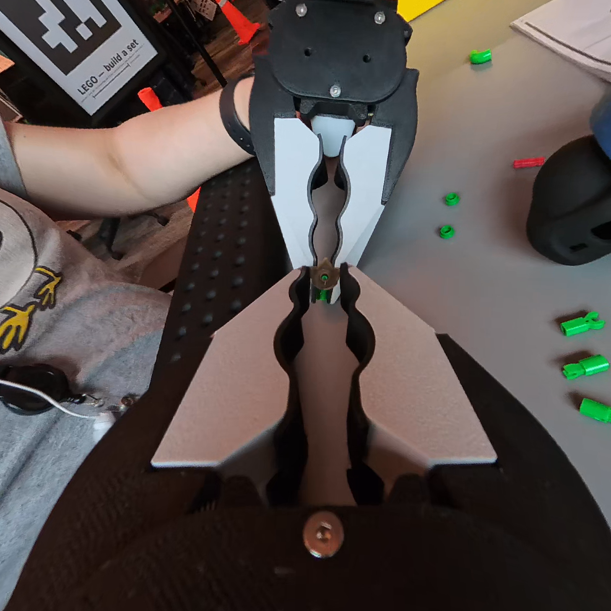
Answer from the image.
> Measured from the camera, is point (417, 180) farther than point (429, 528)?
Yes.
> Is point (386, 284) more in the foreground than point (79, 357)?
Yes.
> Find the distance between point (79, 238) and the camera. Answer in centimeters.
Around 270.2 centimeters.
